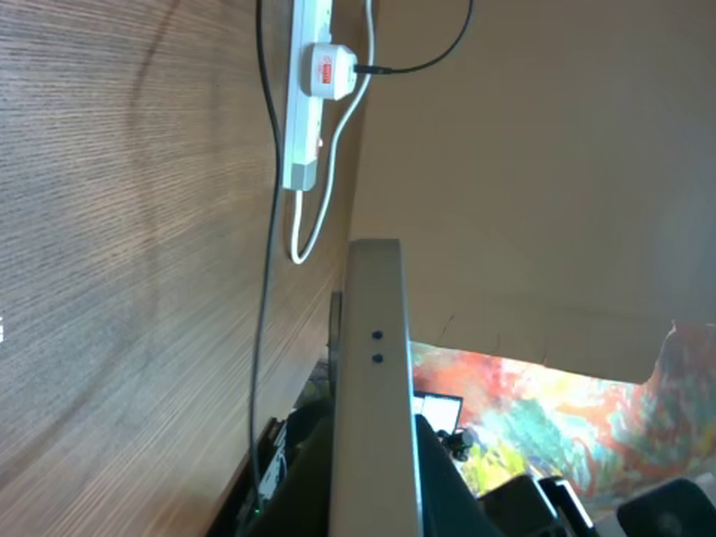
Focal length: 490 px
1. From the camera, how far is the point at [567, 239] (centimetres)? Roughly is fine. Format: JSON
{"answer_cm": 88}
2. Which is farther away in this picture, the point at [677, 160] or the point at [279, 39]? Format: JSON
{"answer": "point at [677, 160]"}
3. From the camera, how far is the point at [23, 330] (centimetres)? Roughly is fine. Format: JSON
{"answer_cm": 22}
4. Can you tell how far the point at [394, 179] is from the camera (centimetres)? Roughly is fine. Format: JSON
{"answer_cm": 89}
5. Say which is more distant from the camera: the point at [421, 340] or the point at [648, 33]. Format: JSON
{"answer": "point at [421, 340]"}
